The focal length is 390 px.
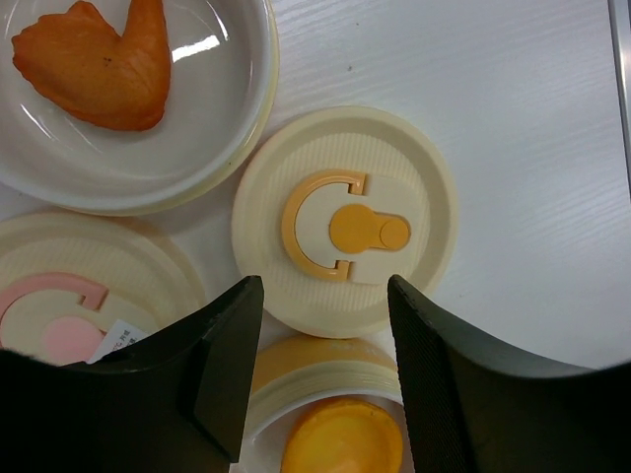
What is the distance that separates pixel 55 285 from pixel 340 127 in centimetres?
14.4

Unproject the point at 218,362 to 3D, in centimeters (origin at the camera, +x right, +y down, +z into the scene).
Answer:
(-2.4, 3.0, 9.2)

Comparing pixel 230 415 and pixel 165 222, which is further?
pixel 165 222

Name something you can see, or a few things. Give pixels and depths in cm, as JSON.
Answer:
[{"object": "pink-marked lid", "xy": [62, 301], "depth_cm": 16.5}, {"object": "yellow tub", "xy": [320, 356], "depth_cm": 17.9}, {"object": "ball", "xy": [342, 446], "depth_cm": 18.6}, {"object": "pink tub", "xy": [69, 338], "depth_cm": 16.8}, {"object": "orange-marked lid", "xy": [345, 222], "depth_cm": 18.6}, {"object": "wedge", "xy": [94, 64], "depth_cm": 13.5}]

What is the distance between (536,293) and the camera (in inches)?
9.55

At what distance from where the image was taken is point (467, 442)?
6.7cm

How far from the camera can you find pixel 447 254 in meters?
0.201

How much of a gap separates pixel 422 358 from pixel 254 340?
2.41 inches

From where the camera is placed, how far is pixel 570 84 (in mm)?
220

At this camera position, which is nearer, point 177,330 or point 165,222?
point 177,330

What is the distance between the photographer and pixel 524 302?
0.793 ft

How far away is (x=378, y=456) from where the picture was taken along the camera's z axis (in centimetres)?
19.3

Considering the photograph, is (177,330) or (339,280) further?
(339,280)

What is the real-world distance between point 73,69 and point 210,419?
129 millimetres

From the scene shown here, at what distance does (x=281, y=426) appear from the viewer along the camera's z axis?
18.1 cm

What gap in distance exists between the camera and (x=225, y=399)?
98 millimetres

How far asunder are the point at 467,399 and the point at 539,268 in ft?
0.680

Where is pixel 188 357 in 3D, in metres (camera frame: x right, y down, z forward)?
(-0.026, 0.023, 0.075)
